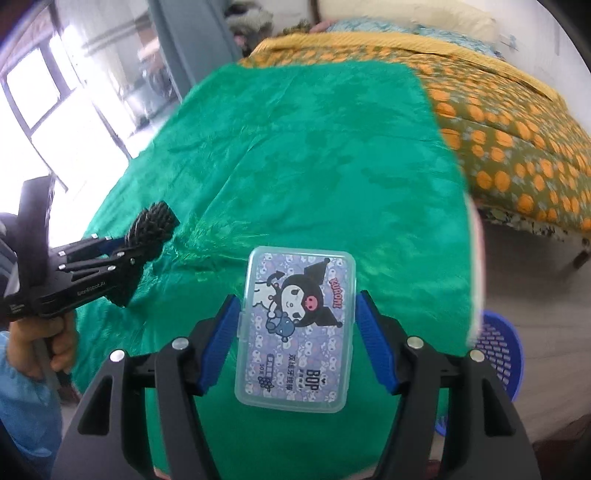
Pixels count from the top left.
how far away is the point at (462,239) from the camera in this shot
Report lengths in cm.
Approx. 17.3 cm.
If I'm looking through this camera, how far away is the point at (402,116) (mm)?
Approx. 316 mm.
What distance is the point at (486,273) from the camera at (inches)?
Approx. 6.5 in.
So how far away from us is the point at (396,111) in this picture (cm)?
Approx. 32.8 cm.
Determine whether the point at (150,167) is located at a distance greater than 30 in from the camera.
No.
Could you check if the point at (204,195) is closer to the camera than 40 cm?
Yes.
